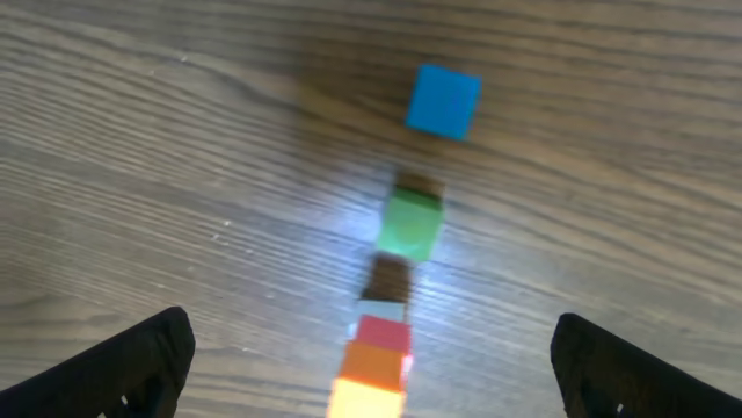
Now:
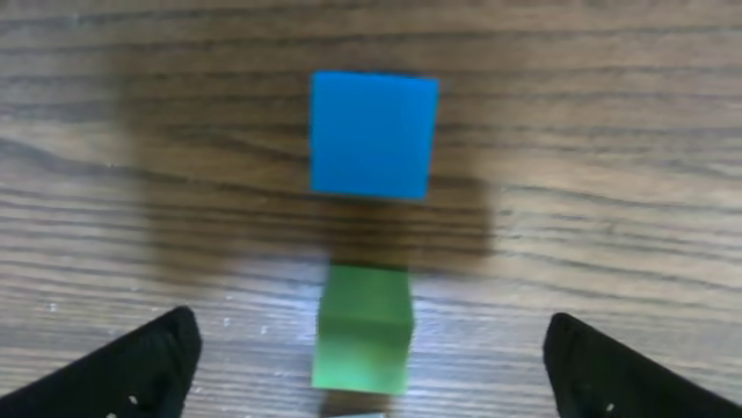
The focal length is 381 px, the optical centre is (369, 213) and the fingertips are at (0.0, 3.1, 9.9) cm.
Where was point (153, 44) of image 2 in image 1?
[325, 40]
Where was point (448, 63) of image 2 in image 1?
[487, 78]
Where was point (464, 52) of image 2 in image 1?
[496, 74]
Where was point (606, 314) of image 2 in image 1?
[561, 256]
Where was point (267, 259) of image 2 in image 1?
[357, 177]
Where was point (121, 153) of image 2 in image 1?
[290, 95]
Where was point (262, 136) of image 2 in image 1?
[375, 101]
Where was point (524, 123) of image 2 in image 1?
[524, 120]
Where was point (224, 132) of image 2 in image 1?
[352, 94]
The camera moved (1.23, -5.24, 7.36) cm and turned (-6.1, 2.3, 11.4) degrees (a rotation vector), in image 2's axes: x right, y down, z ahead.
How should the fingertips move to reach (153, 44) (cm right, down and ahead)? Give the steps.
Same point in image 1: (325, 40)
Lens distortion: small
With the camera's turn undone = (325, 40) rotated by (6.1, -2.3, -11.4) degrees = (267, 2)
Disparity in x = 267 - 153 = 114 px
Pixels from centre = 267 - 369 = -102 px
Depth = (focal length * move right - pixels from centre * move ahead) / disparity = (381 * 1.23 - (-102) * 7.36) / 114 = (468.63 - (-750.72)) / 114 = 1219.35 / 114 = 10.7 cm
Right of the camera = (x - centre x) * depth / focal length = (153 - 369) * 10.7 / 381 = -6.1 cm
Down from the camera = (y - centre y) * depth / focal length = (44 - 213) * 10.7 / 381 = -4.7 cm
Offset = (right, down, depth) - fingertips = (-6.1, -4.7, 10.7) - (0.0, 3.1, 9.9) = (-6.1, -7.8, 0.8) cm
If I closed now, would that point be between the fingertips? no
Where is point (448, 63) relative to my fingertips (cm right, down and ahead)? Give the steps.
Same point in image 1: (487, 78)
Lens distortion: small
With the camera's turn undone = (487, 78) rotated by (6.1, -2.3, -11.4) degrees = (442, 12)
Disparity in y = 12 - 63 = -51 px
Pixels from centre = 12 - 213 = -201 px
Depth = (focal length * move down - pixels from centre * move ahead) / disparity = (381 * (-5.24) - (-201) * 7.36) / (-51) = (-1996.44 - (-1479.36)) / (-51) = -517.08 / (-51) = 10.1 cm
Right of the camera = (x - centre x) * depth / focal length = (448 - 369) * 10.1 / 381 = 2.1 cm
Down from the camera = (y - centre y) * depth / focal length = (63 - 213) * 10.1 / 381 = -4.0 cm
Offset = (right, down, depth) - fingertips = (2.1, -4.0, 10.1) - (0.0, 3.1, 9.9) = (2.1, -7.1, 0.2) cm
If I closed now, would that point be between the fingertips? no
